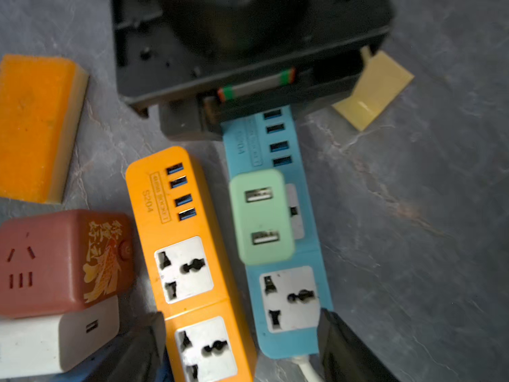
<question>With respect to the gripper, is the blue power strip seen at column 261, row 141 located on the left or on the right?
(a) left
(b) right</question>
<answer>(b) right</answer>
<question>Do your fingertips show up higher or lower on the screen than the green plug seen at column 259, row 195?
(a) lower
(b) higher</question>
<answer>(a) lower</answer>
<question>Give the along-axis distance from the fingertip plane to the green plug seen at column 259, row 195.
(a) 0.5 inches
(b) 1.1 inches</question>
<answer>(b) 1.1 inches</answer>
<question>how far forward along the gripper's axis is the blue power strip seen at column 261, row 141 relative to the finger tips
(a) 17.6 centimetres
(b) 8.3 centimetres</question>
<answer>(b) 8.3 centimetres</answer>
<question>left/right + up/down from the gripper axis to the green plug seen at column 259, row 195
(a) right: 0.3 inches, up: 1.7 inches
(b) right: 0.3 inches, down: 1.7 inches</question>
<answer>(a) right: 0.3 inches, up: 1.7 inches</answer>
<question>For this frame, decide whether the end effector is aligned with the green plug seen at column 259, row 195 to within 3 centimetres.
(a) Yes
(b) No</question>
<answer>(b) No</answer>
